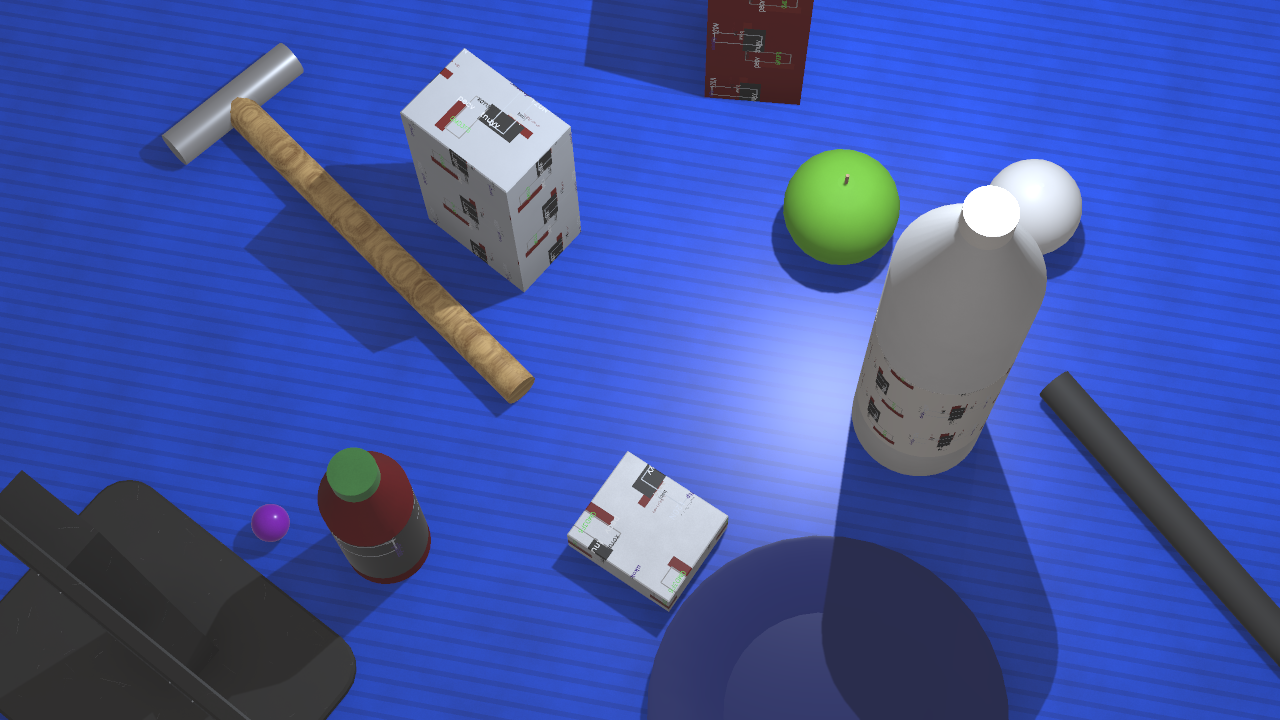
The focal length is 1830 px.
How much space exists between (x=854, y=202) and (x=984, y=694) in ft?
1.094

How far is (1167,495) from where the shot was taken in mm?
1196

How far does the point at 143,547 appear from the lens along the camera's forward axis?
1.209m

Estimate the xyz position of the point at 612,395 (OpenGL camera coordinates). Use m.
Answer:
(-0.019, -0.024, -1.255)

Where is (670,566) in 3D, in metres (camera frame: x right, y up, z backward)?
(0.020, -0.134, -1.182)

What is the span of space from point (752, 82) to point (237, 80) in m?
0.372

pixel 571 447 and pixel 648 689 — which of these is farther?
pixel 571 447

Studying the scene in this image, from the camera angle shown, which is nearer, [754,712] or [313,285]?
[754,712]

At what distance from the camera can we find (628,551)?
3.891ft

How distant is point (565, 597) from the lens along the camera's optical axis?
1.202 meters

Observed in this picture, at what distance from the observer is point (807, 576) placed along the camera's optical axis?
3.917 ft

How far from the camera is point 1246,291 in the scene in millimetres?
1277

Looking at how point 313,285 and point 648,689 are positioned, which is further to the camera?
point 313,285

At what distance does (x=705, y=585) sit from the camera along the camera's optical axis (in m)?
1.188

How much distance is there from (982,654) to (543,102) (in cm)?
50.6

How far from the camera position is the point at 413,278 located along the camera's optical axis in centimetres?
126.2

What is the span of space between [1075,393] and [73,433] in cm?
68.0
